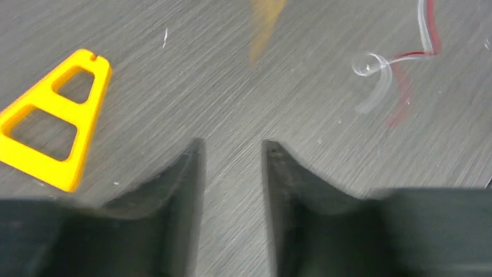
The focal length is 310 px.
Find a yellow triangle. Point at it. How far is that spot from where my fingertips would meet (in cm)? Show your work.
Where the fingertips would meet: pixel (236, 144), depth ≈ 14.9 cm
Yellow triangle: pixel (60, 173), depth ≈ 26.9 cm
Ahead = object depth - fingertip depth = 26.9 - 14.9 = 12.0 cm
Right of the fingertips ≈ -15.8 cm
Down from the fingertips ≈ 4.0 cm
Total distance = √(ahead² + right² + down²) = √(12.0² + (-15.8)² + 4.0²) = 20.2 cm
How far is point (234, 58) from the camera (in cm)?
34.5
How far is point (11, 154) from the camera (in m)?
0.267
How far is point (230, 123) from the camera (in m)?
0.322
